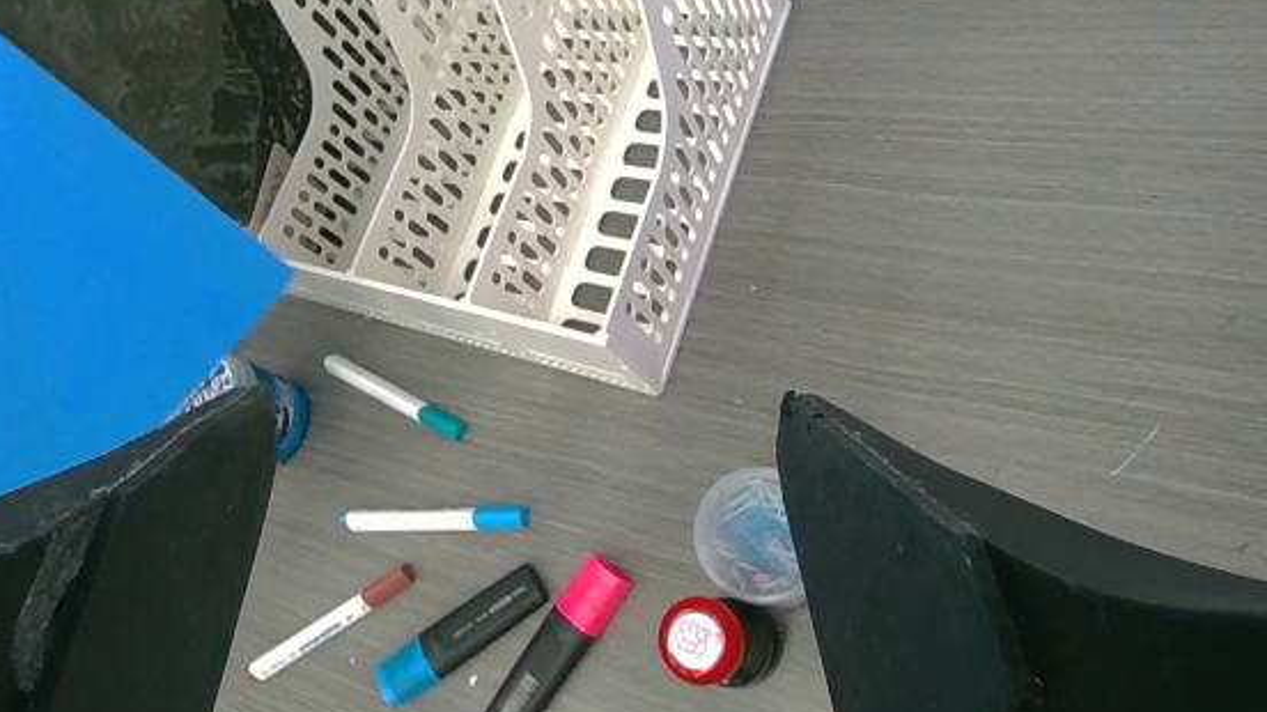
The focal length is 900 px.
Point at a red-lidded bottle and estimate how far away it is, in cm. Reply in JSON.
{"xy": [719, 641], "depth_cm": 36.5}
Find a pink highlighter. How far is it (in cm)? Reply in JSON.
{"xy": [595, 591], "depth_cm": 45.3}
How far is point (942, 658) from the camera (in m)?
0.089
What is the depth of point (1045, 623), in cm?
7.1
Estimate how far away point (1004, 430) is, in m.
0.415
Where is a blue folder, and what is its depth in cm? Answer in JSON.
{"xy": [19, 290], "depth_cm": 32.3}
